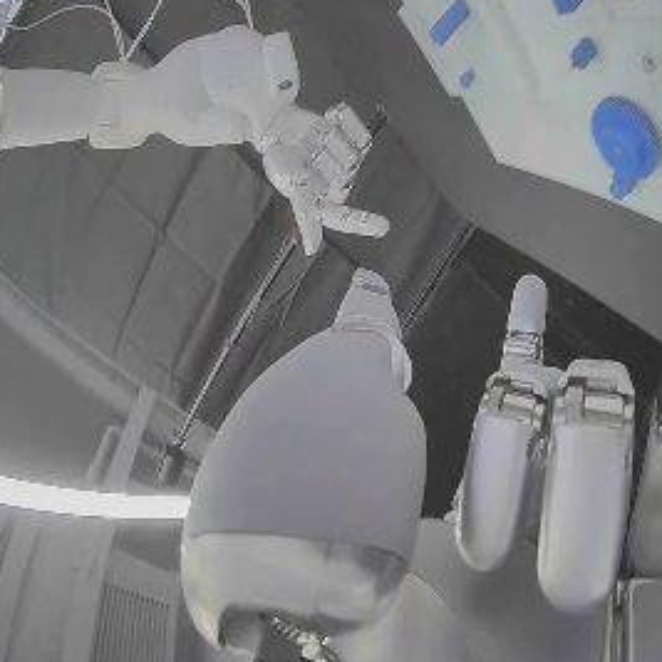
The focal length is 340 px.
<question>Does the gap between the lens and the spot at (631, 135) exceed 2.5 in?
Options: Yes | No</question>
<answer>Yes</answer>
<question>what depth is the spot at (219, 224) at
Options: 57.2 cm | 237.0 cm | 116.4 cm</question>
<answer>116.4 cm</answer>
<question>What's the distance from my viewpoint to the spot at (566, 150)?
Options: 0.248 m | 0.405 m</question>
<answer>0.248 m</answer>
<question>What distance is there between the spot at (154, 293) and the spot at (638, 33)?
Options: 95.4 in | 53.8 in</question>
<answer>53.8 in</answer>
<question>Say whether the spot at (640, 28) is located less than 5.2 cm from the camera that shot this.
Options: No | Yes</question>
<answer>No</answer>
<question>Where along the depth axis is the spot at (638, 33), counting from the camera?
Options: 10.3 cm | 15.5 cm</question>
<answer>10.3 cm</answer>
